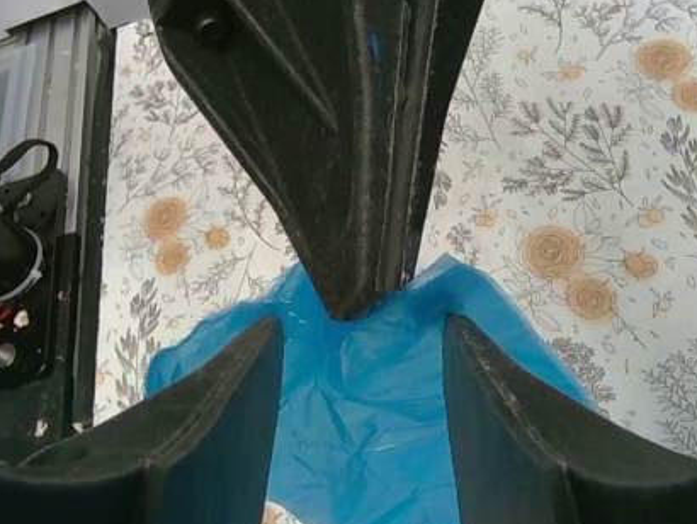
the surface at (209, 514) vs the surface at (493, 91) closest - the surface at (209, 514)
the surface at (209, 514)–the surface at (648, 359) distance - 367 millimeters
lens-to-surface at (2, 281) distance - 515 millimeters
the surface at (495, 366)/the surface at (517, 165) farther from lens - the surface at (517, 165)
